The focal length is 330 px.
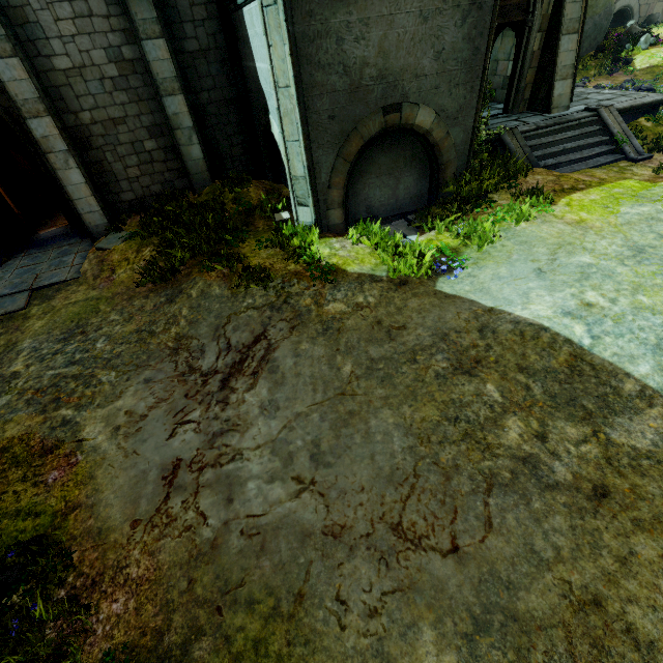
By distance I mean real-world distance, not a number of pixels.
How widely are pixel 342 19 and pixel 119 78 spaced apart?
21.9ft

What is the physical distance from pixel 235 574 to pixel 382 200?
829 centimetres

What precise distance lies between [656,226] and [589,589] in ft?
23.4

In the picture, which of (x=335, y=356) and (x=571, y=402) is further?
(x=335, y=356)

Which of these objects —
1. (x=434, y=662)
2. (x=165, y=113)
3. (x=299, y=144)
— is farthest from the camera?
(x=165, y=113)

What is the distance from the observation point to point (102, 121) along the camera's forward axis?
9.21 m

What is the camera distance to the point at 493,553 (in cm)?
333

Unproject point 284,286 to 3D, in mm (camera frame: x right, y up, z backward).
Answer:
(-944, 902, -6637)

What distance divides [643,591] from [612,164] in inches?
474

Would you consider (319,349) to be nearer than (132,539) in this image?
No

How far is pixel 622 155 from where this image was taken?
10.3 m

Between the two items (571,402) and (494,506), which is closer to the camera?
(494,506)

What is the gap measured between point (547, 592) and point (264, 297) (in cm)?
571

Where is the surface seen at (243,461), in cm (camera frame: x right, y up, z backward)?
(-114, -169, -431)

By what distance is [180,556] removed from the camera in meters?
3.57

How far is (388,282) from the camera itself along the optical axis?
6473 mm

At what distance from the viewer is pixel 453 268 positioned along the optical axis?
22.4ft

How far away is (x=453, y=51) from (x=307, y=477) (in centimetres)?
858

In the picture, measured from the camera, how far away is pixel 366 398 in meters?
4.85

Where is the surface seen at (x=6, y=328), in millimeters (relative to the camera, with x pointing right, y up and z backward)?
(-7306, 58, -7457)

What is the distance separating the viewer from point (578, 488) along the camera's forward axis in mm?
3672

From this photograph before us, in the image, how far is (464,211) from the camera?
27.1ft

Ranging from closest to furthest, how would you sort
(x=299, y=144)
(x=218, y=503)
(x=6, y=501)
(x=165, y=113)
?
(x=218, y=503) < (x=6, y=501) < (x=299, y=144) < (x=165, y=113)
